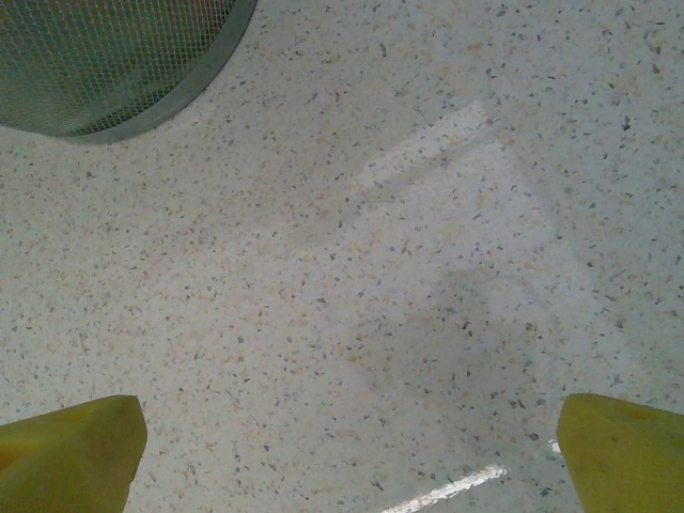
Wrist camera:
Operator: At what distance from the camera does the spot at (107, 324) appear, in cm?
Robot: 24.7 centimeters.
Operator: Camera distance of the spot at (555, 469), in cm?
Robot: 18.2 centimeters.
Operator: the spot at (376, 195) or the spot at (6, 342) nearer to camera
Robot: The spot at (376, 195).
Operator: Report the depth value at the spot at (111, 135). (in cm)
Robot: 24.3 centimeters.
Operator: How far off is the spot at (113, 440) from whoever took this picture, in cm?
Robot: 8.2 centimeters.
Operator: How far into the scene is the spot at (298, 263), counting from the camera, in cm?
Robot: 21.8 centimeters.
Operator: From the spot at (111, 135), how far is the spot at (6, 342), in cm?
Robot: 15.1 centimeters.
